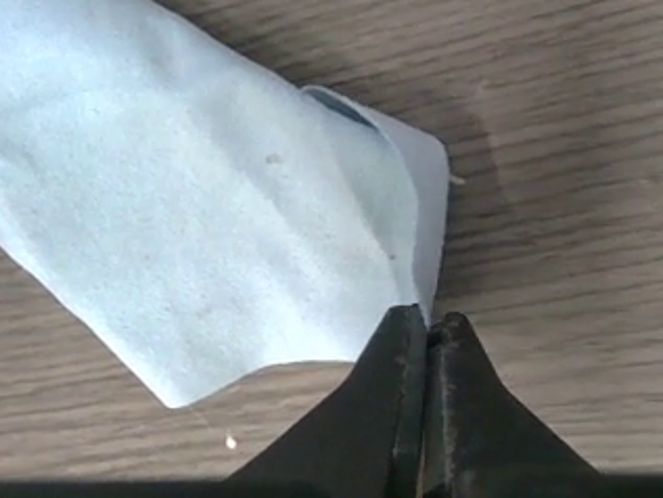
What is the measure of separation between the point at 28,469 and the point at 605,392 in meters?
0.134

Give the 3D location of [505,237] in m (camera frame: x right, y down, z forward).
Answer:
(0.029, -0.002, 0.146)

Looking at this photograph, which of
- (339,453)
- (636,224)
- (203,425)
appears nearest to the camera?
(339,453)

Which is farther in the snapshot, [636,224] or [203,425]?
[203,425]

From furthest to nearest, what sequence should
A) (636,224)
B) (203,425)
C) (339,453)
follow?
(203,425)
(636,224)
(339,453)

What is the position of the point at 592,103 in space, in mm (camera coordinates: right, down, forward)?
(39, -22, 131)

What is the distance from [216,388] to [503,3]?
90 millimetres

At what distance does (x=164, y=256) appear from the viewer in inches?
6.51

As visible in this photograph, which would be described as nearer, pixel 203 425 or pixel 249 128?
pixel 249 128

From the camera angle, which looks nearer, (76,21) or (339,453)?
(339,453)

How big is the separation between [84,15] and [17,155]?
0.096ft

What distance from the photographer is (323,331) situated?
16.2cm

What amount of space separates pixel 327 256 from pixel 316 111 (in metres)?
0.025

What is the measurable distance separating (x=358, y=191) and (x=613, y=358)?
0.051 meters

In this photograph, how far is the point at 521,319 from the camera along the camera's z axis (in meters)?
0.151

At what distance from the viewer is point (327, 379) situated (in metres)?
0.172

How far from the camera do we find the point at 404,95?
142 mm

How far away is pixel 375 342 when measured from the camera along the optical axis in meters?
0.129

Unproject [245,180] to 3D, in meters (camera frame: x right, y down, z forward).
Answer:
(-0.014, -0.011, 0.152)

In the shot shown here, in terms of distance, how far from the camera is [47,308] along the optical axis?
0.191 metres

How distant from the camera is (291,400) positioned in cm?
17.8

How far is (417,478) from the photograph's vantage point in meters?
0.085

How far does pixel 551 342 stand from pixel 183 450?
0.277 feet
